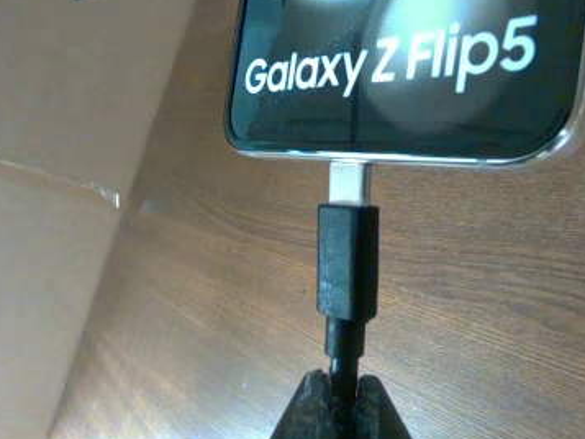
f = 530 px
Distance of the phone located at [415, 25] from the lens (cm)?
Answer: 7.6 cm.
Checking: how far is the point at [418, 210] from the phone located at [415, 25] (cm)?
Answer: That's roughly 30.4 cm.
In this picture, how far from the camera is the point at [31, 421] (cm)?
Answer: Depth: 85.7 cm.
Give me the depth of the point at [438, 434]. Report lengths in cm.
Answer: It's about 30.8 cm away.
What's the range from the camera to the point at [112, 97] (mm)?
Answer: It's roughly 869 mm from the lens.
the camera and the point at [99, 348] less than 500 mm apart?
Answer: No
